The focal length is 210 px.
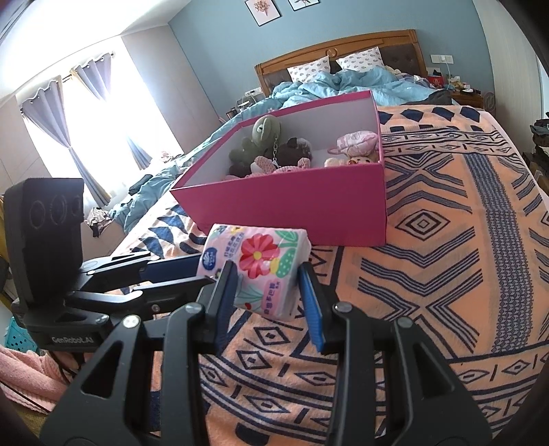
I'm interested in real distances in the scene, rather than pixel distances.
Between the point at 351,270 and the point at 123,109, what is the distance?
2.829m

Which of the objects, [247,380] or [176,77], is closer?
[247,380]

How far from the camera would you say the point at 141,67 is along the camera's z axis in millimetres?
1759

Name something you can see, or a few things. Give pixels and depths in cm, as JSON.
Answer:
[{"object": "soft pack", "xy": [255, 268], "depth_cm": 12.2}, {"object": "box", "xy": [292, 216], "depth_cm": 22.8}]

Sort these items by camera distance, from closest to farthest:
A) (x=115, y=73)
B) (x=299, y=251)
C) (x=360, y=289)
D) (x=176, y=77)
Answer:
1. (x=299, y=251)
2. (x=360, y=289)
3. (x=115, y=73)
4. (x=176, y=77)

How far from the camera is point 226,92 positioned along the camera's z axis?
249.2cm

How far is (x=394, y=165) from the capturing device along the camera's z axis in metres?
0.284

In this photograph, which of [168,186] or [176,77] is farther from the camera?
[176,77]

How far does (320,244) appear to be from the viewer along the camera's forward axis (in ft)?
0.806

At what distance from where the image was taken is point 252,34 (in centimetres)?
173.1

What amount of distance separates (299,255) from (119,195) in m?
2.650

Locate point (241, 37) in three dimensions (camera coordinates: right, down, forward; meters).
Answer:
(-0.287, -2.080, 1.806)

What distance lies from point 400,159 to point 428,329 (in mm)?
267

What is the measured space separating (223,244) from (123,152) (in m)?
2.668

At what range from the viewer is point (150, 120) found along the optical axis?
217.1 centimetres

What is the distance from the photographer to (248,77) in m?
2.186

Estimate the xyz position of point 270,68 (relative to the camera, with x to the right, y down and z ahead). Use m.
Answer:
(0.048, -1.631, 1.928)

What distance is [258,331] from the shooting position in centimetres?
19.8
